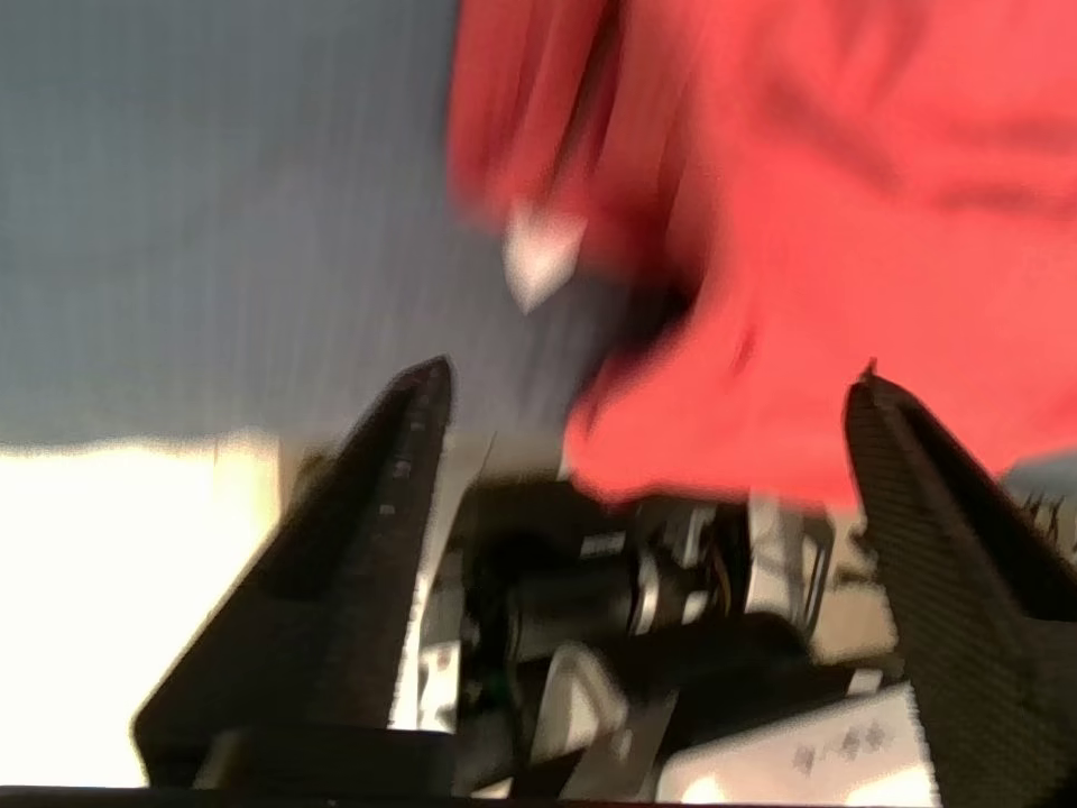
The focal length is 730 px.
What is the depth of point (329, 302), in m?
0.17
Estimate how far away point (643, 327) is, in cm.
20.6
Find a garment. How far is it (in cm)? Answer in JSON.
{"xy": [962, 192], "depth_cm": 21.1}
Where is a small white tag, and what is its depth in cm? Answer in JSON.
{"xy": [542, 233], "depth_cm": 17.4}
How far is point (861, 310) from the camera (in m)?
0.23
